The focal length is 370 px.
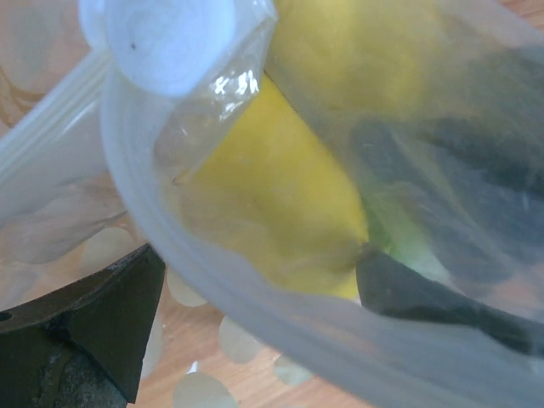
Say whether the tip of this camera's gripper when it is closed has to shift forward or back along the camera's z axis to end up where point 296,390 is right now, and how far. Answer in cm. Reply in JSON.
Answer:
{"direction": "forward", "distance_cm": 8.3}

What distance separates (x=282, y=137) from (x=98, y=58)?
0.256ft

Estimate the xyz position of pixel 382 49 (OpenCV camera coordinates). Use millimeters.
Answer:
(54, -75, 180)

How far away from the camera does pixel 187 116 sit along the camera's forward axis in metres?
0.15

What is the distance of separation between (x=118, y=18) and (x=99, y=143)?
46mm

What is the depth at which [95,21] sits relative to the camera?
0.423ft

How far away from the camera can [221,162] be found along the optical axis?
0.16m

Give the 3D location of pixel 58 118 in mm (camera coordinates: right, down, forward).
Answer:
(-77, -31, 130)

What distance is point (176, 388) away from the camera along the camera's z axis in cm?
19.3

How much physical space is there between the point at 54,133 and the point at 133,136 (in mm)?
28

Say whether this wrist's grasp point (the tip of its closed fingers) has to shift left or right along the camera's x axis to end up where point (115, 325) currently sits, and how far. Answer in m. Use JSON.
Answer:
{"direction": "left", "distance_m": 0.037}

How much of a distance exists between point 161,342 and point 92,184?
8.8cm

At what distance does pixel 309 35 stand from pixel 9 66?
120mm

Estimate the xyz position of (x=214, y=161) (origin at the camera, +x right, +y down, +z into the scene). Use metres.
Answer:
(-0.025, -0.018, 0.160)

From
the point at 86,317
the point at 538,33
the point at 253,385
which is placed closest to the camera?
the point at 86,317

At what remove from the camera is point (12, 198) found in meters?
0.13

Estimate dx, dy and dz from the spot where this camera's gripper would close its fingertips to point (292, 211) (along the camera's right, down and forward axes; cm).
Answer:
(1.4, -1.6, 1.5)

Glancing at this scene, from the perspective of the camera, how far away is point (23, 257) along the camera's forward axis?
145 millimetres

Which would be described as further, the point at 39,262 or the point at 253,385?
the point at 253,385

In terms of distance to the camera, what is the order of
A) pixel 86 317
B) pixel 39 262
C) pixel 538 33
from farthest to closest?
pixel 538 33 > pixel 39 262 > pixel 86 317

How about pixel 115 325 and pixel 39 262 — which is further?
pixel 39 262

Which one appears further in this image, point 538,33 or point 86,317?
point 538,33

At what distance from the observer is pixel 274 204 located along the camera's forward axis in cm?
16.5

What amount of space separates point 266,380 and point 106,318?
153 millimetres

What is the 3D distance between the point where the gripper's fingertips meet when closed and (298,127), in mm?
58

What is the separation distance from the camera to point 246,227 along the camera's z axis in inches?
6.58

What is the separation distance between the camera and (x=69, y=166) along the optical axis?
0.454 ft
